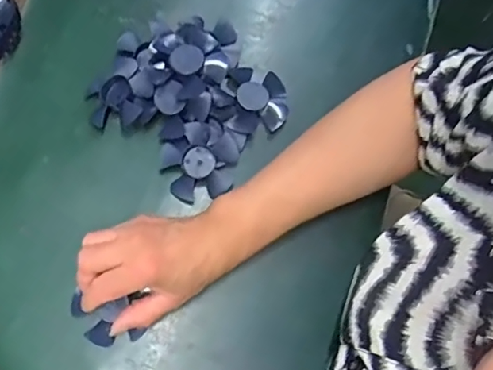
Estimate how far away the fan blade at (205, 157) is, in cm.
47.3
